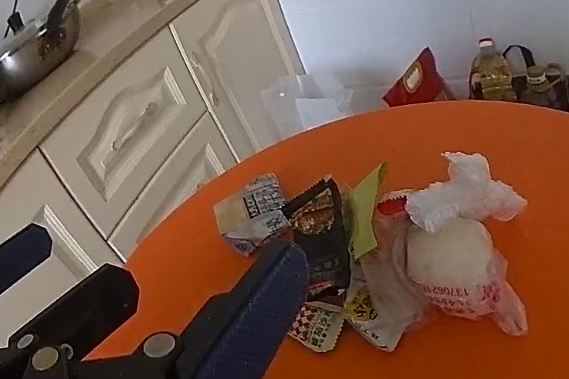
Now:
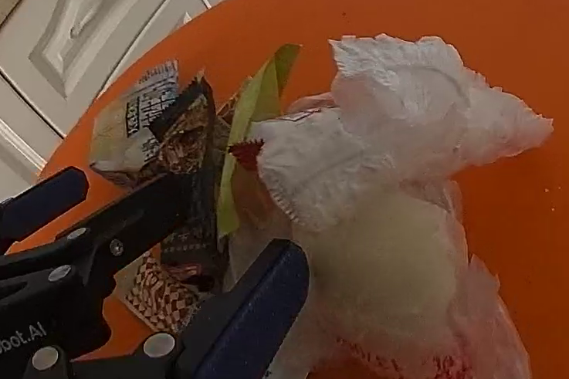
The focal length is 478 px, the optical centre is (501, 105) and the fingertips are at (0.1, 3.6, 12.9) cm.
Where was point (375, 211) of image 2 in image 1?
[453, 225]
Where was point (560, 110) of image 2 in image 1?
[533, 198]
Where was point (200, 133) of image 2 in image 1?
[327, 210]
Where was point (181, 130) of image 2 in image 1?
[311, 209]
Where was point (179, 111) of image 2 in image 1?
[306, 199]
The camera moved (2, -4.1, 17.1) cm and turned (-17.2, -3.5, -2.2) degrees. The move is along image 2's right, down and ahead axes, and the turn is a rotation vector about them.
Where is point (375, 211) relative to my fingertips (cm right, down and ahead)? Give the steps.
In image 1: (453, 225)
Lens distortion: small
Without the rotation = (453, 225) rotated by (17.2, 3.5, 2.2) degrees = (482, 78)
Parallax in y = 78 - 211 = -133 px
Pixels from centre = 78 - 105 = -27 px
Depth = (focal length * move down - pixels from centre * move ahead) / parallax = (478 * (-4.1) - (-27) * 17.1) / (-133) = (-1959.8 - (-461.7)) / (-133) = -1498.1 / (-133) = 11.3 cm
Right of the camera ≈ -3.1 cm
Down from the camera ≈ 2.6 cm
From the fingertips = (right, down, depth) - fingertips = (-3.1, 2.6, 11.3) - (0.1, 3.6, 12.9) = (-3.2, -1.0, -1.6) cm
Between the fingers? maybe
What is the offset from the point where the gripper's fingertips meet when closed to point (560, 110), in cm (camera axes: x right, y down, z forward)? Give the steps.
In image 1: (533, 198)
Lens distortion: small
Without the rotation = (533, 198) rotated by (17.2, 3.5, 2.2) degrees = (561, 55)
Parallax in y = 55 - 110 = -55 px
Pixels from centre = 55 - 105 = -50 px
Depth = (focal length * move down - pixels from centre * move ahead) / parallax = (478 * (-4.1) - (-50) * 17.1) / (-55) = (-1959.8 - (-855)) / (-55) = -1104.8 / (-55) = 20.1 cm
Right of the camera = (x - centre x) * depth / focal length = (560 - 501) * 20.1 / 478 = 2.5 cm
Down from the camera = (y - centre y) * depth / focal length = (110 - 105) * 20.1 / 478 = 0.2 cm
From the fingertips = (right, down, depth) - fingertips = (2.5, 0.2, 20.1) - (0.1, 3.6, 12.9) = (2.4, -3.4, 7.2) cm
Between the fingers? no
